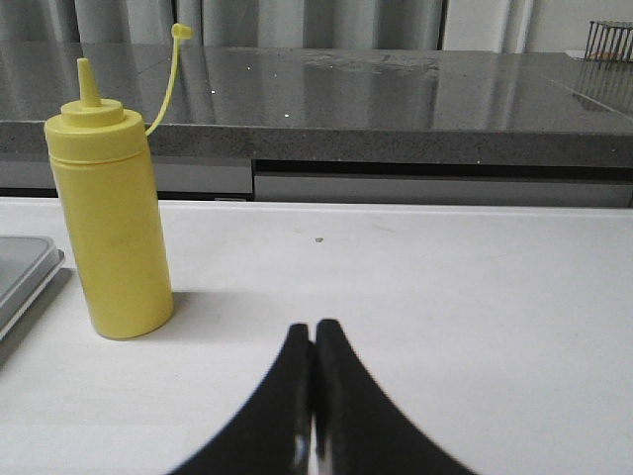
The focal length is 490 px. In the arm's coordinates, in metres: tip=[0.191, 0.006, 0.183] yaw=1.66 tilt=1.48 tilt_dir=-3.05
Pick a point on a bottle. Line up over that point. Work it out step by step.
Bottle: at (102, 167)
Going straight down, the gripper lands: below the image
Offset right in the image ≈ -0.140 m
Offset up in the image ≈ 0.204 m
Image right, in the arm's axes = (cos(yaw), sin(yaw)) = (cos(1.66), sin(1.66)) = (-0.089, 0.996)
Image up, in the arm's axes = (-sin(yaw), cos(yaw)) = (-0.996, -0.089)
Move = offset right × image right + offset up × image up = -0.140 × (-0.089, 0.996) + 0.204 × (-0.996, -0.089) = (-0.191, -0.158) m
Target = tip + move = (0.191, 0.006) + (-0.191, -0.158) = (0.000, -0.152) m
Distance to move = √((-0.191)² + (-0.158)²) = 0.248 m
Lined up already (within 0.02 m)? 0.248 ≥ 0.02, so no
